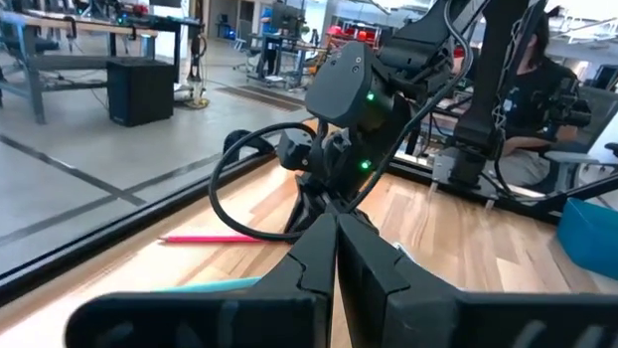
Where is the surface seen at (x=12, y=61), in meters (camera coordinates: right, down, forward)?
(-2.846, -1.082, 3.085)

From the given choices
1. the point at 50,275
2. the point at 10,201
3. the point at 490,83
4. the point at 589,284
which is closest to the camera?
the point at 50,275

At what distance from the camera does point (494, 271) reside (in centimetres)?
42.5

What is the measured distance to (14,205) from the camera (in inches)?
67.80

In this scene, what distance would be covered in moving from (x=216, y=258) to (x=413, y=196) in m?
0.400

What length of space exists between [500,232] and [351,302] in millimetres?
551

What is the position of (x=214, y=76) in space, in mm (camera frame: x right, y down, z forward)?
(-1583, -1634, 5378)

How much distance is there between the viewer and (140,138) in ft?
9.466

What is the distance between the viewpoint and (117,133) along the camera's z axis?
2883mm

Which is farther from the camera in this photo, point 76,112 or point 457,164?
point 76,112

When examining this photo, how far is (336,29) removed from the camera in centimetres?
494.5

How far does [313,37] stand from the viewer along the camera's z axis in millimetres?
5076

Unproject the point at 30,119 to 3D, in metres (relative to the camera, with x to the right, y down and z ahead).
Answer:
(-2.450, -0.476, 2.818)

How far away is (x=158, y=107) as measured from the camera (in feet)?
10.862

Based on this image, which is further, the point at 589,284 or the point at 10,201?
the point at 10,201

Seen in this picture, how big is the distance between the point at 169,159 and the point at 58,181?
0.760m

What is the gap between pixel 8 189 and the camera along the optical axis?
6.049 ft

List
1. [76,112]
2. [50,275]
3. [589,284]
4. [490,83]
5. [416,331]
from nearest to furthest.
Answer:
[416,331]
[50,275]
[589,284]
[490,83]
[76,112]

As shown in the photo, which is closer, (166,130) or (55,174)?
(55,174)

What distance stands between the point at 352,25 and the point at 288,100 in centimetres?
149.2

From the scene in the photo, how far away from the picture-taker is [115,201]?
1.922 m

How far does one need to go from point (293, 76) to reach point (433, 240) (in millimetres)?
5427

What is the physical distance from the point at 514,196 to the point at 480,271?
0.291 m
